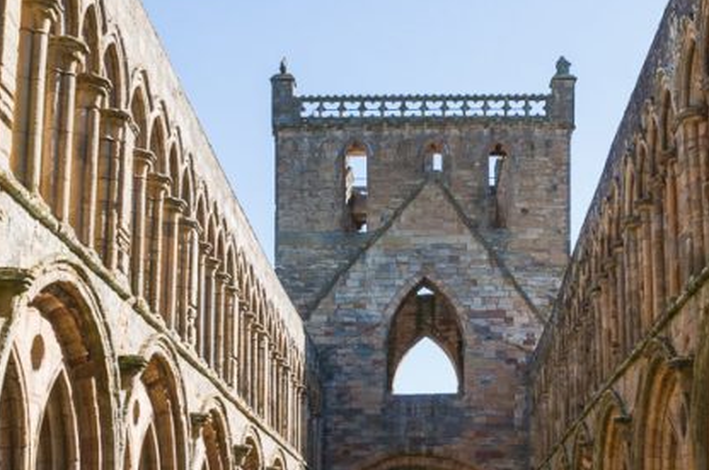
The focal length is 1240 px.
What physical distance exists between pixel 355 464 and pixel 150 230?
62.0ft

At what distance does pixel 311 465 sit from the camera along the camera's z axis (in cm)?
3143

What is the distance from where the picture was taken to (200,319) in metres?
18.4

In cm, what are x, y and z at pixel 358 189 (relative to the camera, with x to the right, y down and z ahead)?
(15, -137, 3884)

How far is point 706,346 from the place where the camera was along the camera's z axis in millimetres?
11719

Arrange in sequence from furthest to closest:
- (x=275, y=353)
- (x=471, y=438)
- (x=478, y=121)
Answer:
(x=478, y=121) → (x=471, y=438) → (x=275, y=353)

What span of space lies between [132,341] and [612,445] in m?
8.41

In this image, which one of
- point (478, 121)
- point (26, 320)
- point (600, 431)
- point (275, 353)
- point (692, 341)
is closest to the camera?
point (26, 320)

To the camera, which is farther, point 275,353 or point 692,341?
point 275,353

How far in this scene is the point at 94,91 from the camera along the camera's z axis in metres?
12.7

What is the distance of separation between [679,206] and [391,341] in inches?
861

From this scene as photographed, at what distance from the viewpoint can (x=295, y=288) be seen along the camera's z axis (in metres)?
35.8

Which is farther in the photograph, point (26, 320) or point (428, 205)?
point (428, 205)

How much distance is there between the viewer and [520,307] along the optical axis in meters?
33.3

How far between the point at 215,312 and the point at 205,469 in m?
2.47

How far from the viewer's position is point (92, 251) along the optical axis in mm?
12347

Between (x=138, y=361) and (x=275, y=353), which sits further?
(x=275, y=353)

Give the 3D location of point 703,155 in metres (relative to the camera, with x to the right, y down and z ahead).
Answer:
(3.72, -0.84, 13.17)

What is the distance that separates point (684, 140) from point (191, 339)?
744 centimetres

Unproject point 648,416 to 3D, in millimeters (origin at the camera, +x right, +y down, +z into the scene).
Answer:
(3646, 2247, 15050)

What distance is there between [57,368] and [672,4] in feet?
26.4

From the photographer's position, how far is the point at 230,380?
67.4 ft

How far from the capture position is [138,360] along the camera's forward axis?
516 inches
